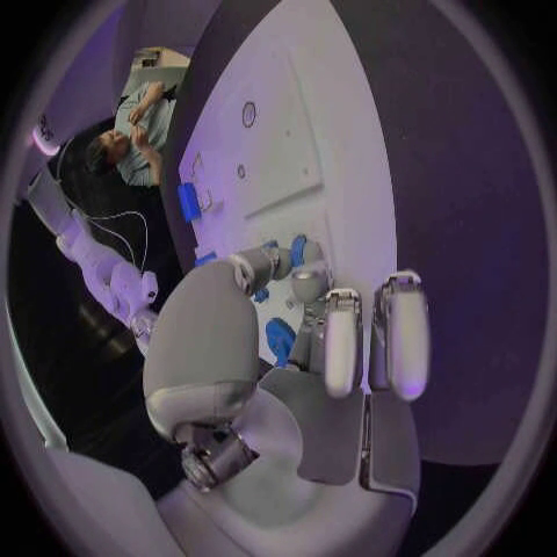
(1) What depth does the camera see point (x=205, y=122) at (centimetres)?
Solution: 17.6 cm
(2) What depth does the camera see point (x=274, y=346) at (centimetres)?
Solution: 22.4 cm
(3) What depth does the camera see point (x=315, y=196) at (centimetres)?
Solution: 12.3 cm
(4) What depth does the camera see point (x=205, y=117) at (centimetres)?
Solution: 17.3 cm
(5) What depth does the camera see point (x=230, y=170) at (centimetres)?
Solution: 17.1 cm
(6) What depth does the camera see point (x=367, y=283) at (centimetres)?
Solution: 11.8 cm
